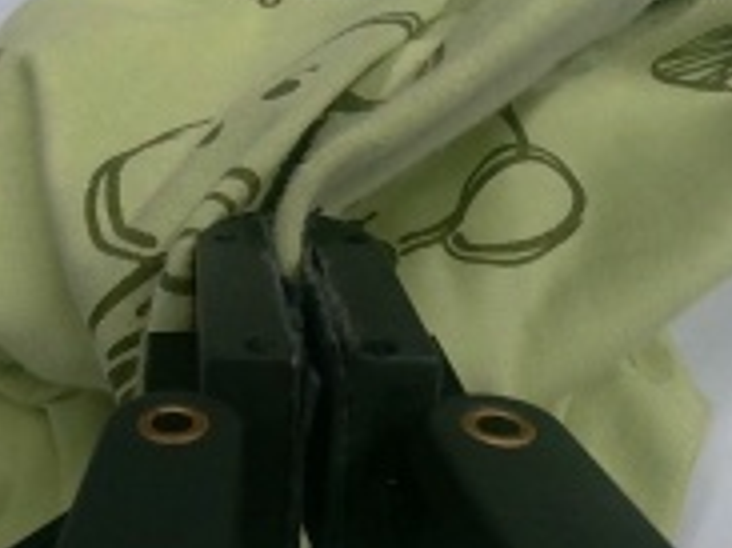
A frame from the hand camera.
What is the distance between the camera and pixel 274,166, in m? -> approximately 0.119 meters
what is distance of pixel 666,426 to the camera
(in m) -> approximately 0.144 meters
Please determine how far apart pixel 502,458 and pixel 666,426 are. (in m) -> approximately 0.079 meters
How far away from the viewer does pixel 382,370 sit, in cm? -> approximately 7.9 centimeters
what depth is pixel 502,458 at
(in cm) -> approximately 7.3 centimeters
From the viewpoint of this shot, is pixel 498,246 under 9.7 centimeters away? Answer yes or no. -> no
